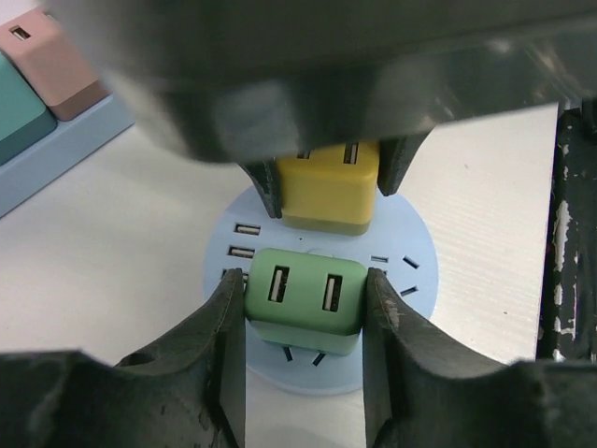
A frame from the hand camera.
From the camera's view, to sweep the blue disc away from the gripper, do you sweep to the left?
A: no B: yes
A
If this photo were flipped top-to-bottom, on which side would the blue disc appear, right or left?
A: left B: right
B
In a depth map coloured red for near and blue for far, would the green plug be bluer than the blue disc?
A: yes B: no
B
